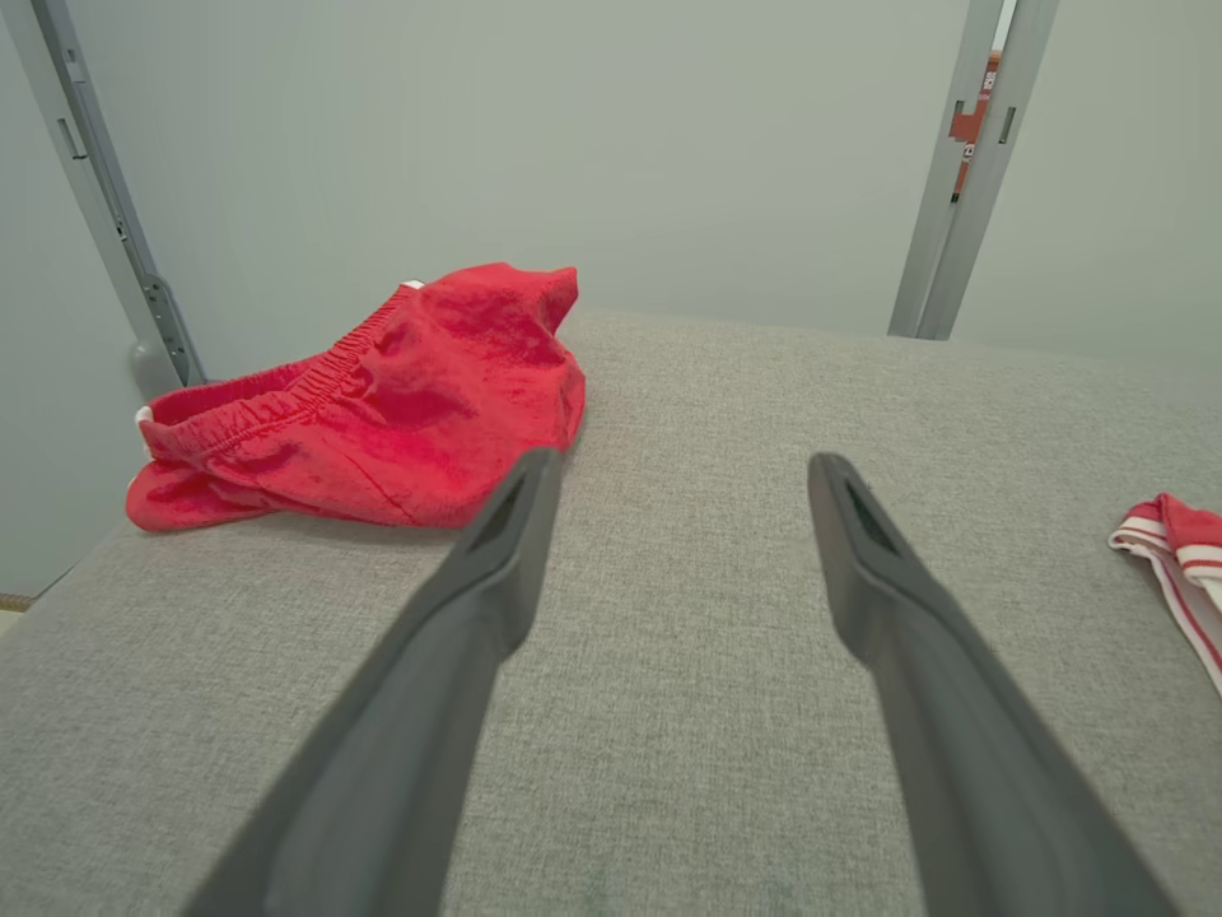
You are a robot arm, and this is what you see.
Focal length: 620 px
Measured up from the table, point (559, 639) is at 0.0 cm.
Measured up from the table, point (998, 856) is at 13.2 cm.
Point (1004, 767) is 13.4 cm above the table.
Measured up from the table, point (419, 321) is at 7.6 cm.
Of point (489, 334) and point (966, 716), point (489, 334) is lower.
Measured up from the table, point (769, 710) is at 0.0 cm.
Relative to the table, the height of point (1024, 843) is 13.4 cm.
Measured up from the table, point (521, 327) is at 6.3 cm.
